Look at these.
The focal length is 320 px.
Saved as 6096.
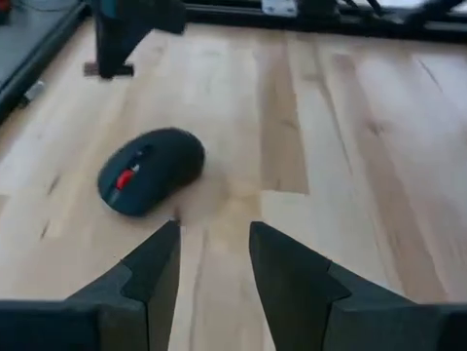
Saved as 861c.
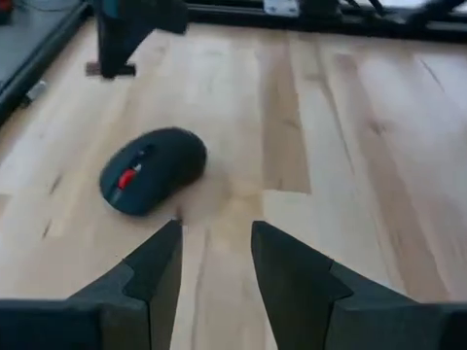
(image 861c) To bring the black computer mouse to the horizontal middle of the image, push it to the right.
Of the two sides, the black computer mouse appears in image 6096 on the left.
